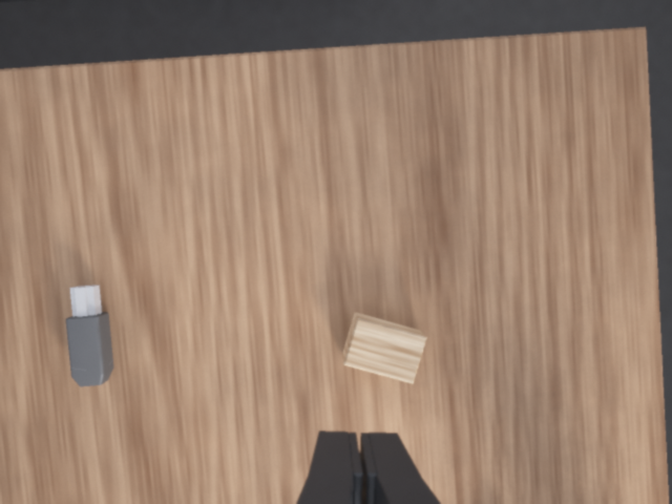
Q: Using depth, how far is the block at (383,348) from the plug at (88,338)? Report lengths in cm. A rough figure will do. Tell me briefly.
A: That's roughly 15 cm.
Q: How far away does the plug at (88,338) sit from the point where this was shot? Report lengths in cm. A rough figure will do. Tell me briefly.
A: Its depth is about 23 cm.
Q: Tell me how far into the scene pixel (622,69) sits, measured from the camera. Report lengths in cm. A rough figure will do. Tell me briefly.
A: The camera is 25 cm from pixel (622,69).
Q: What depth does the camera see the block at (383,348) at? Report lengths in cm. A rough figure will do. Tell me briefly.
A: The camera is 24 cm from the block at (383,348).
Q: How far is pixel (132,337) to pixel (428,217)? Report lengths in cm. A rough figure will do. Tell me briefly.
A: Somewhere around 17 cm.
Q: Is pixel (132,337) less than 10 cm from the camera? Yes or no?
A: no
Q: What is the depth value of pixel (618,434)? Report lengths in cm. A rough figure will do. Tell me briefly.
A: I'd say 26 cm.
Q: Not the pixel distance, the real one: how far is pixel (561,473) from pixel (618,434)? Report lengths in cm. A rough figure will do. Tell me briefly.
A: About 4 cm apart.
